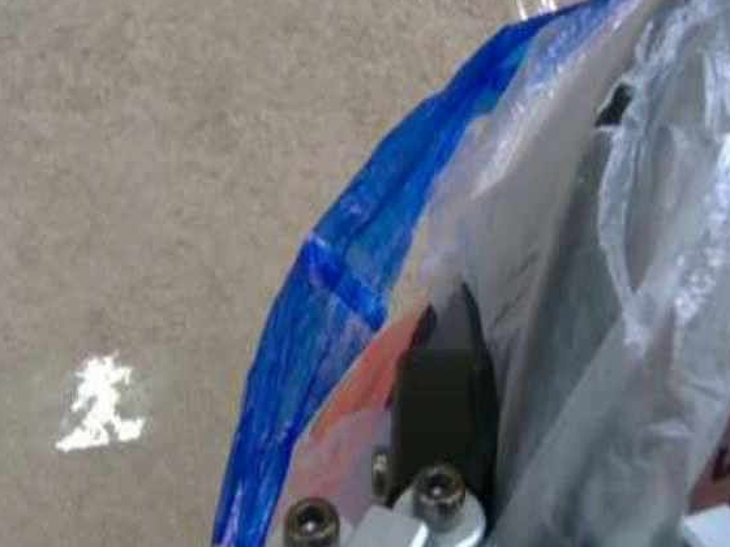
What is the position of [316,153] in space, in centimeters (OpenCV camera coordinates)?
(-3.2, -6.2, 45.2)

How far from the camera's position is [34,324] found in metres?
0.39

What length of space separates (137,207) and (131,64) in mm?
77

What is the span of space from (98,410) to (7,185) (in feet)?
0.39

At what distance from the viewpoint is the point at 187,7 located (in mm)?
465

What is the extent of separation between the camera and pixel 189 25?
1.513 feet

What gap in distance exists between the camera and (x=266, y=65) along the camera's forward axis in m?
0.46

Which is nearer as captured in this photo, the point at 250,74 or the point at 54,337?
the point at 54,337

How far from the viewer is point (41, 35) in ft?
1.45

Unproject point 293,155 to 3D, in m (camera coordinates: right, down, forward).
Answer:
(-0.047, -0.060, 0.448)

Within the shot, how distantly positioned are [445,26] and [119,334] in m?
0.29

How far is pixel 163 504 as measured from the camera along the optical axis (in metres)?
0.38

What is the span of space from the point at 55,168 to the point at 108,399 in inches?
4.54

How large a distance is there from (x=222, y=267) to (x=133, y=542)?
0.13 metres

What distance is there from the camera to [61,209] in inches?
16.27

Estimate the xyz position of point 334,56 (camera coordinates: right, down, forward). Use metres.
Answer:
(-0.020, -0.117, 0.475)

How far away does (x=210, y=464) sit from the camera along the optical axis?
0.39m

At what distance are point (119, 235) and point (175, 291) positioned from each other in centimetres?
4.3

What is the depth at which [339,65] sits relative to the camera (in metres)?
0.47
